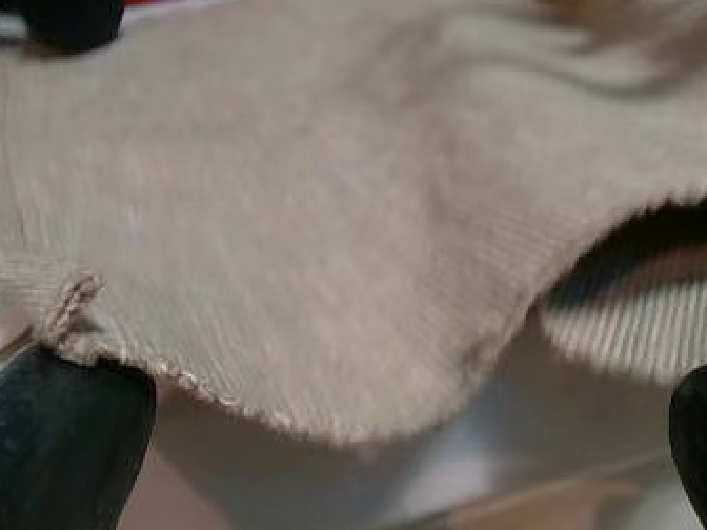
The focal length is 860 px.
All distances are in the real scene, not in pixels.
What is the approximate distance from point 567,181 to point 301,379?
0.05 meters

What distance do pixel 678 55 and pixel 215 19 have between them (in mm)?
238

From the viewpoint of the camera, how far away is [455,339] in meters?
0.11

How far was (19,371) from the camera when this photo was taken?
0.08 metres

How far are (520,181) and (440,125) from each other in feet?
0.15

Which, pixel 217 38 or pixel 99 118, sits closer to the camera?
pixel 99 118

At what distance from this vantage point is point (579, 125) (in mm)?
160

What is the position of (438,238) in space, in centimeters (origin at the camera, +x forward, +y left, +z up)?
(13.8, -1.4, 0.4)

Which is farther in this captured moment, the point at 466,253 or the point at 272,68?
the point at 272,68

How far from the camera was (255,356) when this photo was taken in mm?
110

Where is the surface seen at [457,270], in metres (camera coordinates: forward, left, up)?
(0.127, -0.015, -0.001)

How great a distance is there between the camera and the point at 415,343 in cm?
11.6

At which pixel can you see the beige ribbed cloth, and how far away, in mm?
[365,184], 172 mm

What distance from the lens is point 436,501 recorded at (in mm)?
146

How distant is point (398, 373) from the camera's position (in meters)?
0.11

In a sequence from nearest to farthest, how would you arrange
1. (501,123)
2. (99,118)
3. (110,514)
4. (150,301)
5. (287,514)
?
(110,514) → (150,301) → (287,514) → (501,123) → (99,118)

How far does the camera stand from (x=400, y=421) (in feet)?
0.34

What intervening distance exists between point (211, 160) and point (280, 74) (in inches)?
3.22
